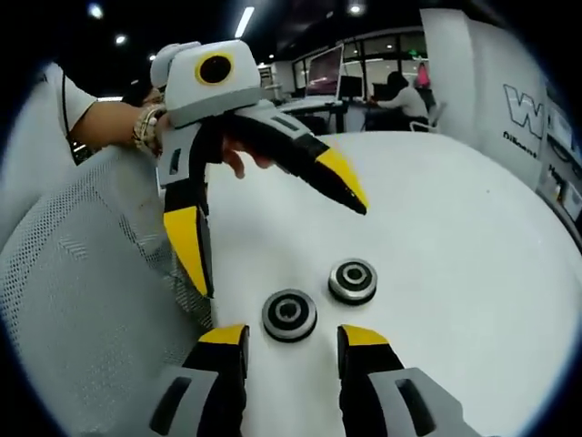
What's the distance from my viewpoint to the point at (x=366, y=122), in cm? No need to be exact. Roughly 165 cm
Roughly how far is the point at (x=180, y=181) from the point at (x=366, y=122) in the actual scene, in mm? Roughly 2065 mm
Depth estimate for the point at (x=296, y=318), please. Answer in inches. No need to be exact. Roughly 5 in
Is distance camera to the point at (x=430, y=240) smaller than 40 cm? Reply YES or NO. YES
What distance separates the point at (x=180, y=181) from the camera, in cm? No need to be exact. Roughly 10 cm
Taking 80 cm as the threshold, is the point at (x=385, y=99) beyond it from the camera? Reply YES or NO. YES
